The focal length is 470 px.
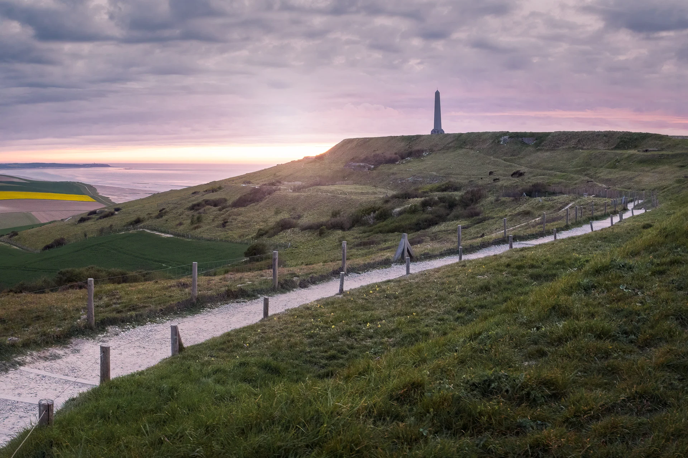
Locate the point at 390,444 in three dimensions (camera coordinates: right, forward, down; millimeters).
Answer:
(417, 4254, 1951)

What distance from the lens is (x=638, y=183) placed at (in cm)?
6119

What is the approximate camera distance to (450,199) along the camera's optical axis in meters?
54.7

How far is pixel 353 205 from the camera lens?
2559 inches

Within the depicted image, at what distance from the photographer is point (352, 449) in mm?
4129

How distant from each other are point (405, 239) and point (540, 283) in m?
10.3

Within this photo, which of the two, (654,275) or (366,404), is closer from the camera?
(366,404)

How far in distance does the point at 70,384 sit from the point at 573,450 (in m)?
9.46

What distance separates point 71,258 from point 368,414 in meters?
49.5

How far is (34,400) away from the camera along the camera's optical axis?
8.77 meters

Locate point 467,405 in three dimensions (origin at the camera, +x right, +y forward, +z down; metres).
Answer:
(1.28, 4.86, 1.83)

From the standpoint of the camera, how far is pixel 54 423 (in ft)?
19.0

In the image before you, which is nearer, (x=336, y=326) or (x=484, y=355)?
(x=484, y=355)

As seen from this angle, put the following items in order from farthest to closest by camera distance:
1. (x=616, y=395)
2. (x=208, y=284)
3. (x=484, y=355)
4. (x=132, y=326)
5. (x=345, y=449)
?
(x=208, y=284), (x=132, y=326), (x=484, y=355), (x=616, y=395), (x=345, y=449)

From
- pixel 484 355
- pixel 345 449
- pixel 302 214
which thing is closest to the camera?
pixel 345 449

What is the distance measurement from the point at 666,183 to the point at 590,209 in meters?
23.2

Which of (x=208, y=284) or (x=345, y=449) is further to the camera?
(x=208, y=284)

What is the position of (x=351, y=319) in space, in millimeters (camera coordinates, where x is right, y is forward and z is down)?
(174, 11117, 2141)

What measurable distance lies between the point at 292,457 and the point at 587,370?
149 inches

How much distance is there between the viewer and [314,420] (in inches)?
177

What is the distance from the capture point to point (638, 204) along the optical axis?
1710 inches

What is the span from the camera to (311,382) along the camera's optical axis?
6.03 m

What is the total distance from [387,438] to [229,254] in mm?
41304
